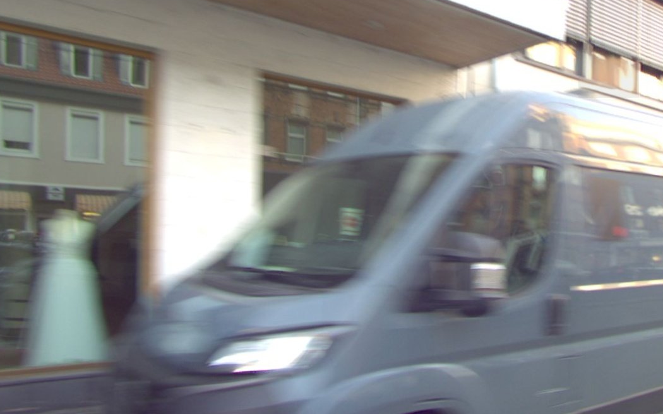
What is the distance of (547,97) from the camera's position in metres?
3.40

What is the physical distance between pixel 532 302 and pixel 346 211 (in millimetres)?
1087

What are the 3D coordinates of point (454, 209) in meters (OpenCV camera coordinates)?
(0.60, 0.01, 2.98)

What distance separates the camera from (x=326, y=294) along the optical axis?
2749 millimetres

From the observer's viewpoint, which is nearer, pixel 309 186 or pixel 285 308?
pixel 285 308

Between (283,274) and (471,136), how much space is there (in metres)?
1.18

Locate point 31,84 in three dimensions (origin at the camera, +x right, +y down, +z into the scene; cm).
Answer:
(-456, -179, 1071)

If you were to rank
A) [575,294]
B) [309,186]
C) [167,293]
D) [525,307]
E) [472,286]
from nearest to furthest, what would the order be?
[472,286] → [525,307] → [575,294] → [167,293] → [309,186]

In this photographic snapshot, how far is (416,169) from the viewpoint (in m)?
3.26

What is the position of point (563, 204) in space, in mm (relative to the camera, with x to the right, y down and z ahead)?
(1271, -21, 3301)

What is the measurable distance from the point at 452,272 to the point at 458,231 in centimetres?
20

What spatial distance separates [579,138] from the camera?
3.46m

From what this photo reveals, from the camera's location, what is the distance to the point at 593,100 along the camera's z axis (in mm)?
3643

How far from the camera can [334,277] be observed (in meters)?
2.93

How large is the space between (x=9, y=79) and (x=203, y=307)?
29.4 ft

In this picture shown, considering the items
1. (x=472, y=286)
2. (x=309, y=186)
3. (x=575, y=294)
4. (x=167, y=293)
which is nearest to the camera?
(x=472, y=286)

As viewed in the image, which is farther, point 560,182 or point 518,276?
point 560,182

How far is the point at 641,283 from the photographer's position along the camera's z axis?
3.70 meters

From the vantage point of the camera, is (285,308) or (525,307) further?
(525,307)

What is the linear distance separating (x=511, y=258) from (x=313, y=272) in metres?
1.27

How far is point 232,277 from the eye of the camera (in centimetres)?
357

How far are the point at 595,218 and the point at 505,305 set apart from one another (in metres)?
0.92

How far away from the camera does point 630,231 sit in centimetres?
366
